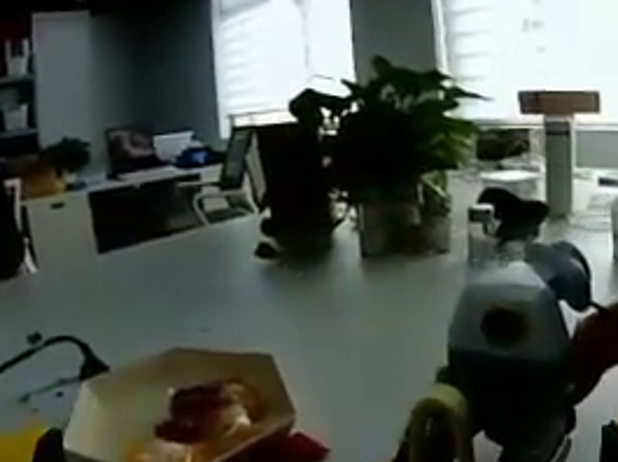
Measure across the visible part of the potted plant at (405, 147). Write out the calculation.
Real size: about 32.6 cm
Endpoints: (371, 81), (447, 228)
Size in the image = sqrt((447 - 371)^2 + (228 - 81)^2) = 165 px
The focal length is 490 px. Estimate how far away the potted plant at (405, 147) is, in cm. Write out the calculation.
Distance = focal length * real size / size in the image = 490 * 32.6 / 165 = 96.8 cm
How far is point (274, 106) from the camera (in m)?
3.659
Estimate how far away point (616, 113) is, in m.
1.989
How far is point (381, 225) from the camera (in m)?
0.895
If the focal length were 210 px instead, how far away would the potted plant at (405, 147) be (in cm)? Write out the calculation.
Distance = focal length * real size / size in the image = 210 * 32.6 / 165 = 41.5 cm
